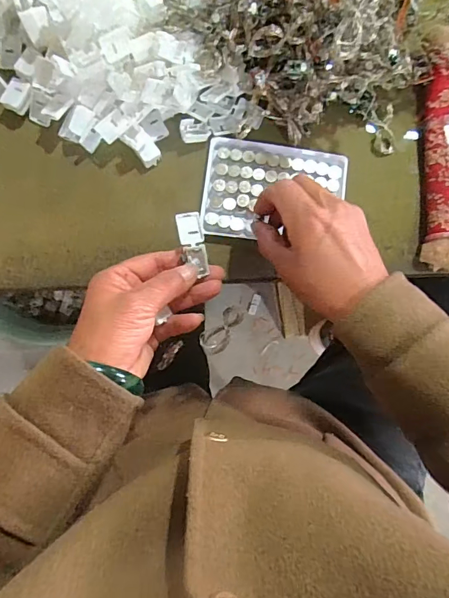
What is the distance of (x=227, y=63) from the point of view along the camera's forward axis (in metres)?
0.365

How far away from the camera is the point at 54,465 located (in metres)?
0.262

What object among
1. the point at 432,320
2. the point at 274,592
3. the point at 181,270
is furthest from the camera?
the point at 181,270

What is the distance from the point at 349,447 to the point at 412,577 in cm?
24.6

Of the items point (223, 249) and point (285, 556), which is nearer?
point (285, 556)

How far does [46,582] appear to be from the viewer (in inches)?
7.61

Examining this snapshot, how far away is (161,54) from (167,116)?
0.165 feet

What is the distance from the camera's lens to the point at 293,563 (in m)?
0.192

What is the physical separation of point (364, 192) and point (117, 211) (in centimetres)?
23.0

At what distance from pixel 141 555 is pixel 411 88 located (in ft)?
1.473

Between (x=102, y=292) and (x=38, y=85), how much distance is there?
0.205 meters

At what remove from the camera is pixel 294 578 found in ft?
0.615

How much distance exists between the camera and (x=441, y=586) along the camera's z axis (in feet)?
0.560

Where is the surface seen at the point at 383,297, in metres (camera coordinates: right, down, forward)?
(0.109, -0.001, 0.287)

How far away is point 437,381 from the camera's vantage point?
263 mm

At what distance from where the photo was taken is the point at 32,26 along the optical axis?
0.348 metres

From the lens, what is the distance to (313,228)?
29.0 cm

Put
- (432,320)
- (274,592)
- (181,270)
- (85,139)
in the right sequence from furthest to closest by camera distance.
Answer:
(85,139) > (181,270) > (432,320) > (274,592)

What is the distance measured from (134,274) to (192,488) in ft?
0.551

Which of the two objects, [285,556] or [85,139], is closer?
[285,556]

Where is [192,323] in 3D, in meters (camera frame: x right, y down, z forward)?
(-0.024, 0.018, 0.322)

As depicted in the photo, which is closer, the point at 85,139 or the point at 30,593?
the point at 30,593

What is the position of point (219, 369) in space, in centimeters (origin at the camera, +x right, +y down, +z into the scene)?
(-1.3, 17.8, 105.7)
